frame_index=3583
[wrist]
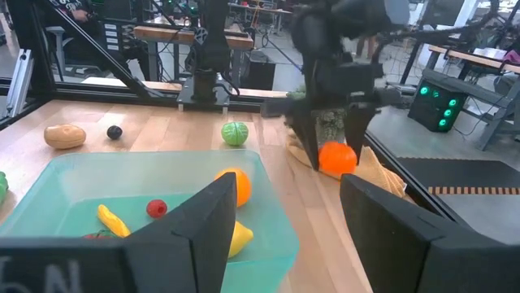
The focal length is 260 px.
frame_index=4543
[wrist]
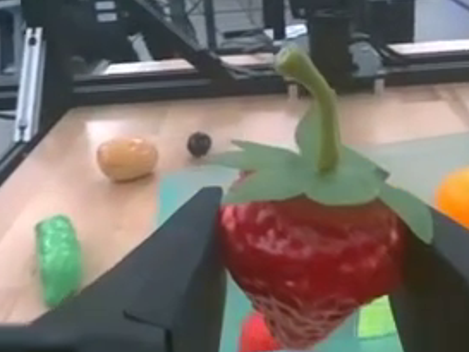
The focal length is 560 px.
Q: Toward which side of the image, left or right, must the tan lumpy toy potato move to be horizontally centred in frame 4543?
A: Right.
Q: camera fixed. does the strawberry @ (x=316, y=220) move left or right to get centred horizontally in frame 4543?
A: Left.
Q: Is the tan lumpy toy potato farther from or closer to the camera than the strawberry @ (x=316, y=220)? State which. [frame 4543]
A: Farther.
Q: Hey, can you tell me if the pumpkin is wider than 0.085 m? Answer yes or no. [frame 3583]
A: No.
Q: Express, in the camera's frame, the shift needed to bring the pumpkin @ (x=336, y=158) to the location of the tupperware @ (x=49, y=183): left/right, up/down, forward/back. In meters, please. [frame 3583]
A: Left by 0.327 m, then down by 0.024 m, then back by 0.059 m.
